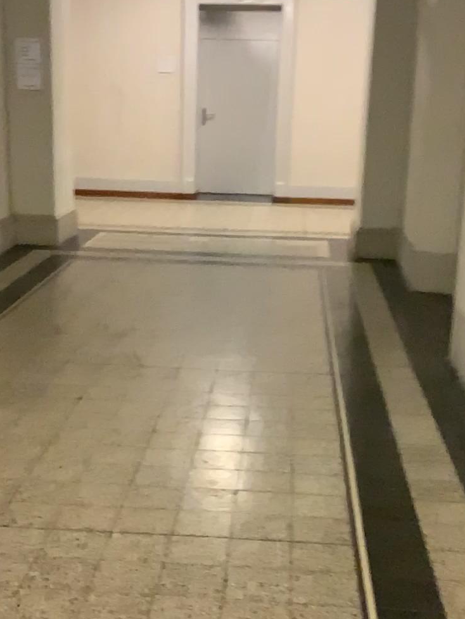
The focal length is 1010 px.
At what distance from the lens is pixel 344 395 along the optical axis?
481cm

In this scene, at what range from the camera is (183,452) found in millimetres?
4035

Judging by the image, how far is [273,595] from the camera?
2.94 metres

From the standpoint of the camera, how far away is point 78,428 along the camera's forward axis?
14.0 ft

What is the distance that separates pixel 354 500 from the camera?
3636 mm

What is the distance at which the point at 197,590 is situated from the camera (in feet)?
9.70

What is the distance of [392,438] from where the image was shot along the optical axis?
4.27m
